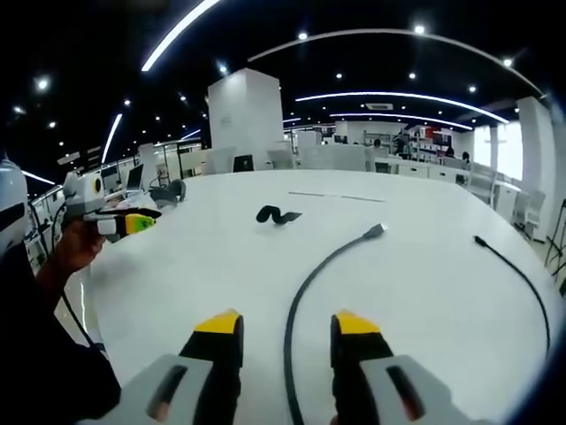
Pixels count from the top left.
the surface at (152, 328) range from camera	5.2 inches
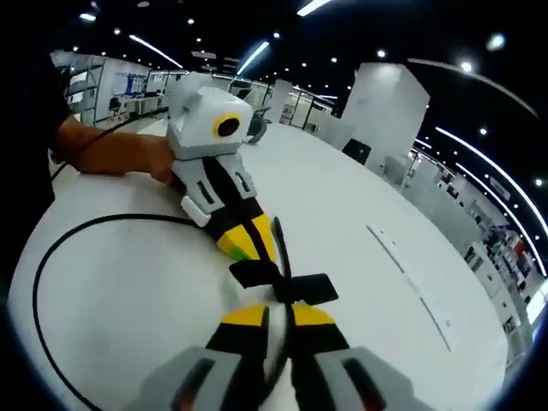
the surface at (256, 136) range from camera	21.1 inches
